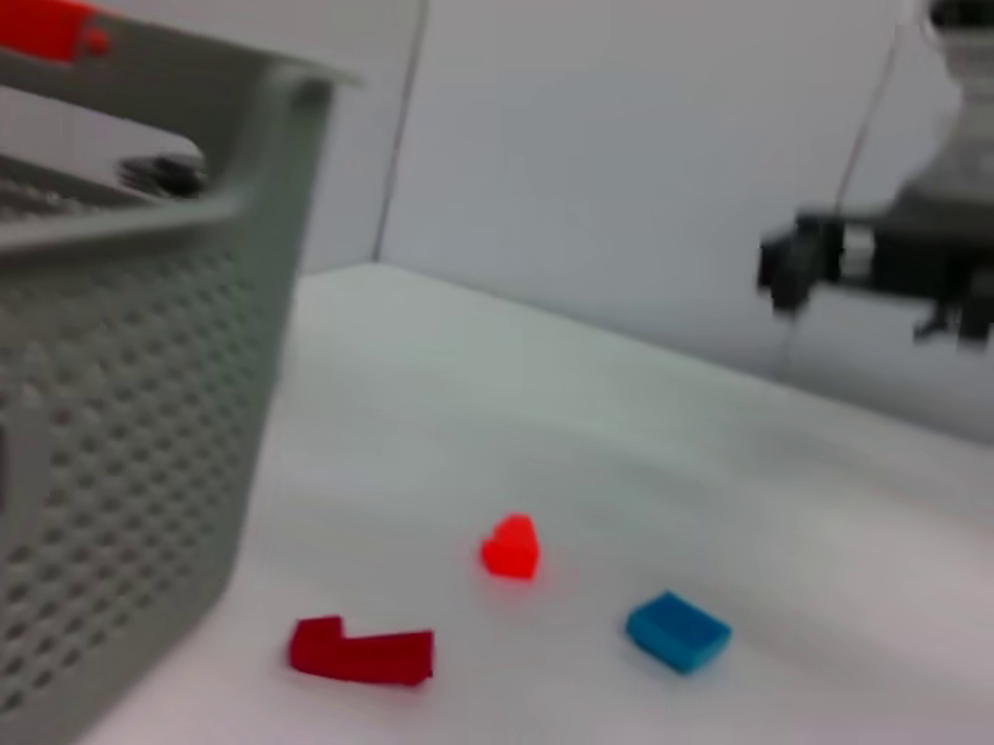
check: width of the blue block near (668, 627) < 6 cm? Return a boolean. True
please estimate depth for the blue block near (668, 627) About 37.5 cm
